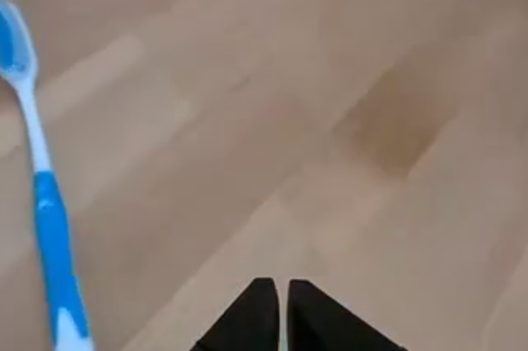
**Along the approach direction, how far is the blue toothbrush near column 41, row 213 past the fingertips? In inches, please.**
It's 3.0 in.

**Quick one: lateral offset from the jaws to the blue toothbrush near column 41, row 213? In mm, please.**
It's 76 mm left.

